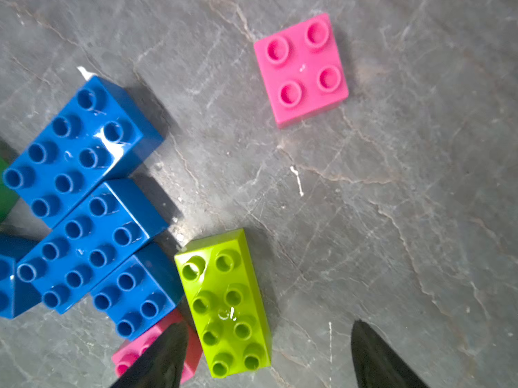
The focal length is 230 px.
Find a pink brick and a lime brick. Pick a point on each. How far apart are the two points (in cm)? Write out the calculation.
Pink brick: at (301, 68), depth: about 9.6 cm
Lime brick: at (228, 304), depth: about 10.7 cm
Difference in the image plane: about 10.1 cm
Depth difference = 10.7 - 9.6 = 1.1 cm
Total distance = sqrt(difference in the image plane^2 + depth difference^2) = sqrt(10.1^2 + 1.1^2) = 10.2 cm
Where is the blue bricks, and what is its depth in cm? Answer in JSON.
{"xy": [89, 150], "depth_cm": 9.9}
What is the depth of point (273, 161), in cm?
12.0
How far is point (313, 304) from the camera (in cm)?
13.1
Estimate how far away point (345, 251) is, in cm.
12.5
